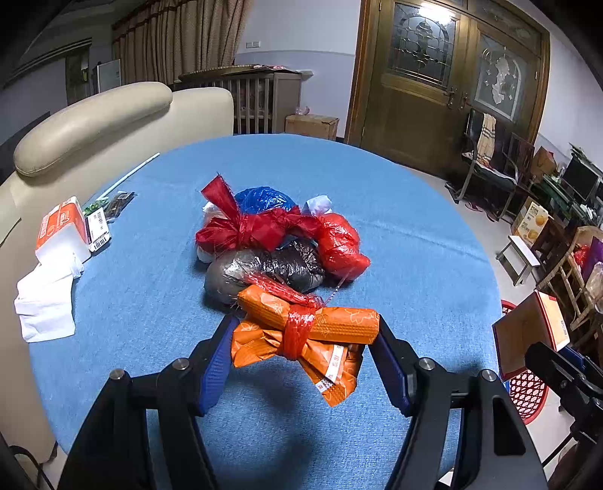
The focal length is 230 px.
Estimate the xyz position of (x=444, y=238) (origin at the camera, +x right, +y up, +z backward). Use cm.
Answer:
(24.7, 3.6, -34.4)

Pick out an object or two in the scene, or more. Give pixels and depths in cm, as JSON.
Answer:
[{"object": "blue bag", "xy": [264, 199], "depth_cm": 26.2}, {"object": "tabletop", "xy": [395, 211], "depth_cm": 38.7}, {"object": "black bag", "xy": [264, 267], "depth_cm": 21.4}]

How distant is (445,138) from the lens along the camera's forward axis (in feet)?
6.31

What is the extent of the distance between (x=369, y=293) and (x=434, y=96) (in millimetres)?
2584

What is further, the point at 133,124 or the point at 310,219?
the point at 133,124

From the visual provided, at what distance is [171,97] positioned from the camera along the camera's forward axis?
529 mm

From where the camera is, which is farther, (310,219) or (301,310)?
(310,219)

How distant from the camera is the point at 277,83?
5.102 feet

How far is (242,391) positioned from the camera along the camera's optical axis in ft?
0.56

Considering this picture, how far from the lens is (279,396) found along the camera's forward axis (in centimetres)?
17.2

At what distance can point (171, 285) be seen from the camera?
9.58 inches

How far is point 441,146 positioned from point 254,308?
277.8 cm

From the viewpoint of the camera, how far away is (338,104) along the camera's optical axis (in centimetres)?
207.9

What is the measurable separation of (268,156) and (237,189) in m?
0.18

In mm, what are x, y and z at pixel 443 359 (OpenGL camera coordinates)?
(152, -106, -196)

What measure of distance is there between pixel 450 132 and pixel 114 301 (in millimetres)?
2855

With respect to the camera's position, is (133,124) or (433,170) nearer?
(133,124)

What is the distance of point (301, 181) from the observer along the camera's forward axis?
43.6 cm
